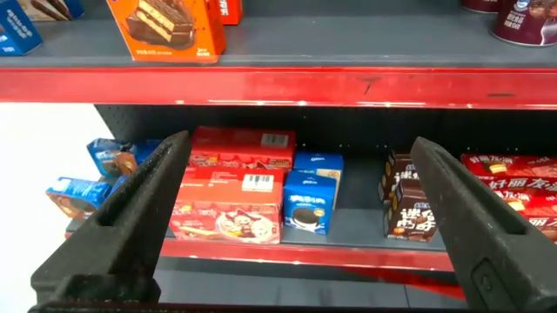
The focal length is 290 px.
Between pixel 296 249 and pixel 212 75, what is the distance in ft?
1.49

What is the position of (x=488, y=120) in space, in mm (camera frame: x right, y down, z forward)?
(516, -96, 691)

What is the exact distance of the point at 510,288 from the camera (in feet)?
0.23

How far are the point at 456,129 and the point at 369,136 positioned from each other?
21.3cm

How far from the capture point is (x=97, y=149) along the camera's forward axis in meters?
0.71

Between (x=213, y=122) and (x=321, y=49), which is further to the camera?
(x=213, y=122)

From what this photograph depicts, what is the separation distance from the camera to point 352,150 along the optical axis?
2.605 ft

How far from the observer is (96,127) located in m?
0.82

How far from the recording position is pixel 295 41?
34.6 cm

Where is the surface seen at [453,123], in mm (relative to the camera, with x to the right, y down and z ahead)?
(438, -89, 704)

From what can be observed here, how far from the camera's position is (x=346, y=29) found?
364 millimetres

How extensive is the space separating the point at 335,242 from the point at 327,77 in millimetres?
431

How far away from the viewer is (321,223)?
619mm

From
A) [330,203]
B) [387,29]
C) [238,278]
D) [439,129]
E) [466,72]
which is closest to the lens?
[466,72]

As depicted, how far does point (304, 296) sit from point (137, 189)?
40.61 inches

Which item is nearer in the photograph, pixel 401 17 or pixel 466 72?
pixel 466 72

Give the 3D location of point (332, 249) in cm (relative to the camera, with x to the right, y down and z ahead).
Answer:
(11.8, 20.1, 62.8)

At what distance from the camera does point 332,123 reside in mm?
742

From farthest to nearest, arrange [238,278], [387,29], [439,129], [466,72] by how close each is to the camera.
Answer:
[238,278], [439,129], [387,29], [466,72]

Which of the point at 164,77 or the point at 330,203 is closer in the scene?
the point at 164,77

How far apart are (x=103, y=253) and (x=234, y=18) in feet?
1.24

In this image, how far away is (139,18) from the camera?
286 mm

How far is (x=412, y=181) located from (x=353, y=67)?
13.02 inches
